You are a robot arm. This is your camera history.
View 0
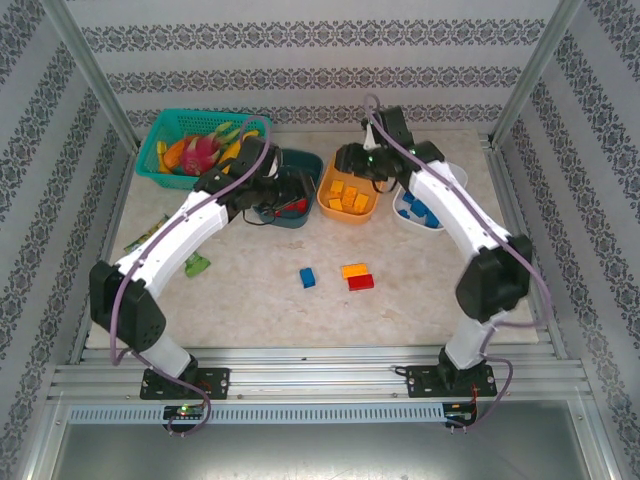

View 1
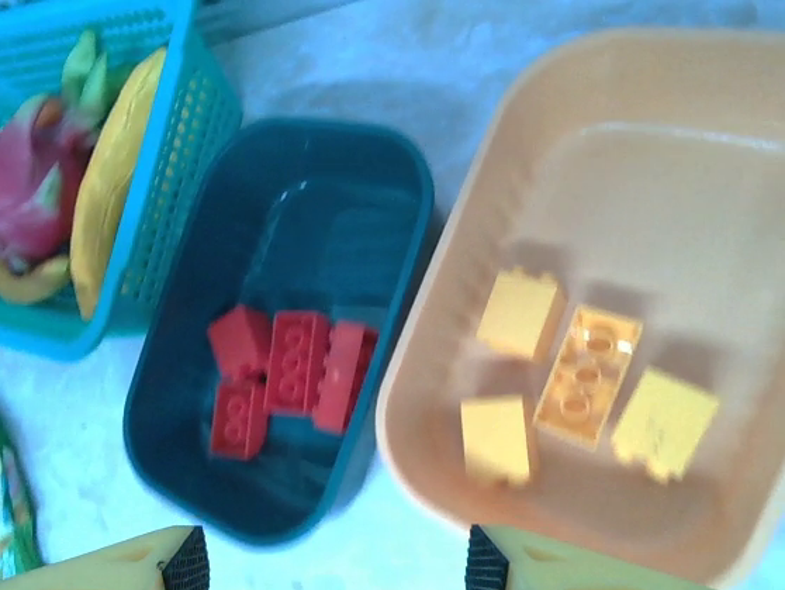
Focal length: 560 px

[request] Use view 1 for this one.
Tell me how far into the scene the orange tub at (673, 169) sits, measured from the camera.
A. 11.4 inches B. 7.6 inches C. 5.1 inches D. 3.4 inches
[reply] A
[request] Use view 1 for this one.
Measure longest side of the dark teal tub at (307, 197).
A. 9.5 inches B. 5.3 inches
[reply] A
